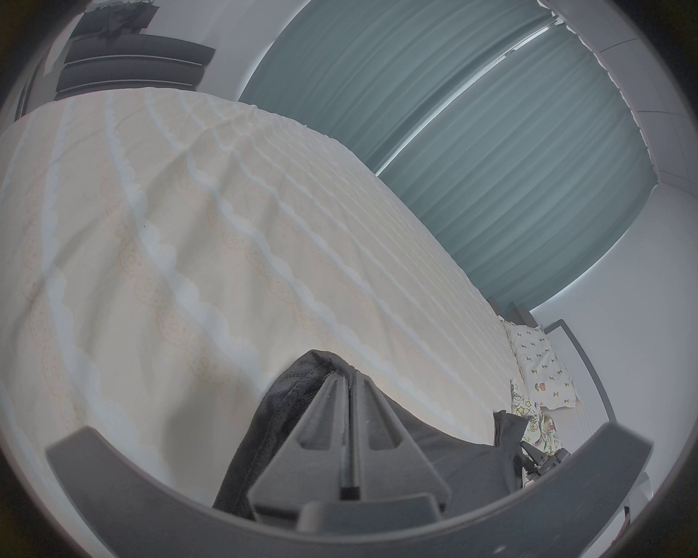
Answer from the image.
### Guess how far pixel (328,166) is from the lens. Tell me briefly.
The distance from the camera to pixel (328,166) is 45.7 cm.

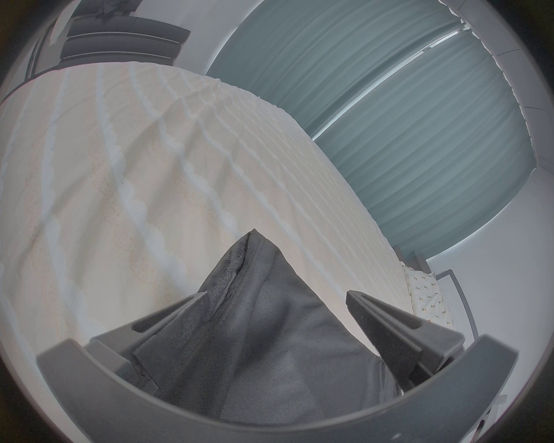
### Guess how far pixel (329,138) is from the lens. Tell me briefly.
The distance from the camera to pixel (329,138) is 117.5 cm.

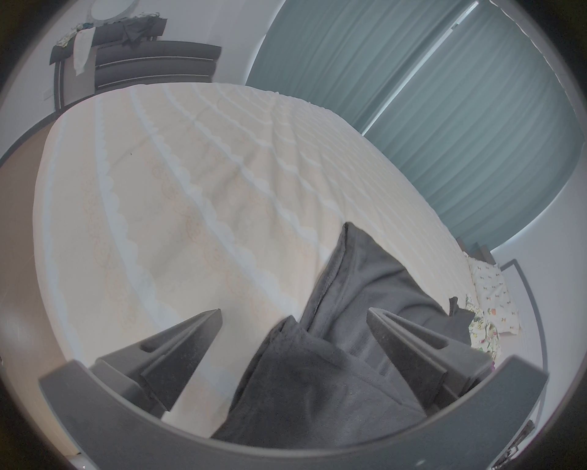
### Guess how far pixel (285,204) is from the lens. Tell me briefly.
The distance from the camera to pixel (285,204) is 19.0 cm.

